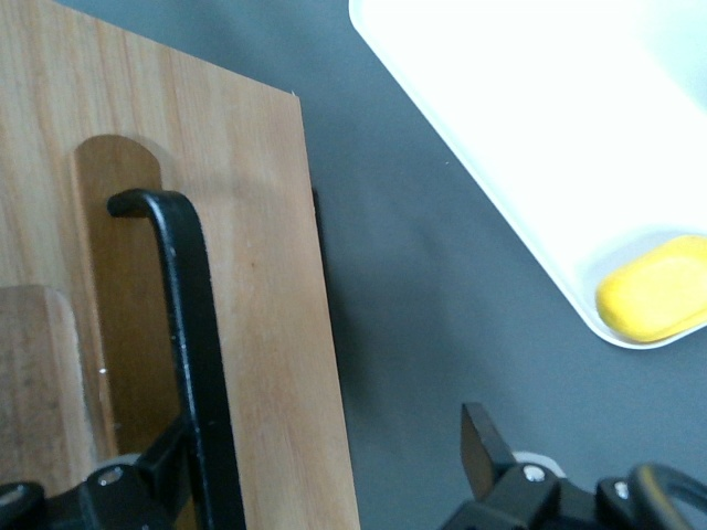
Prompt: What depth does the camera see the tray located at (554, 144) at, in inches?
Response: roughly 12.1 inches

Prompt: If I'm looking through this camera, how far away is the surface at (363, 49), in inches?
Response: roughly 15.2 inches

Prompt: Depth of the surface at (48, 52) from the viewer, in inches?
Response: roughly 5.9 inches

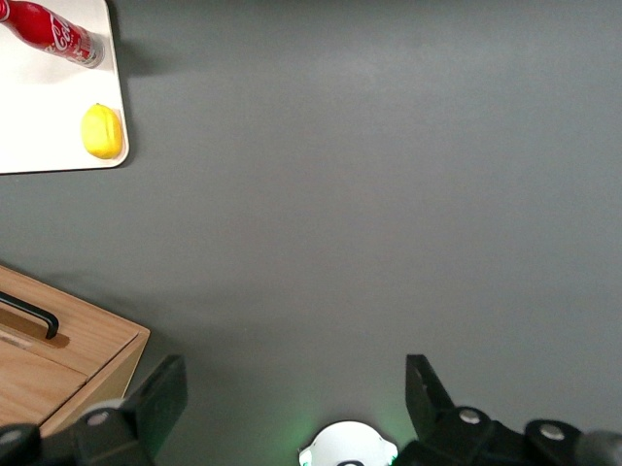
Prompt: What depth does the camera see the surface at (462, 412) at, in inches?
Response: roughly 3.8 inches

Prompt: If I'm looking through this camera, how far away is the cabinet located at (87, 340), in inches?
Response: roughly 22.4 inches

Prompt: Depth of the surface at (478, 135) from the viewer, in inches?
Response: roughly 24.2 inches

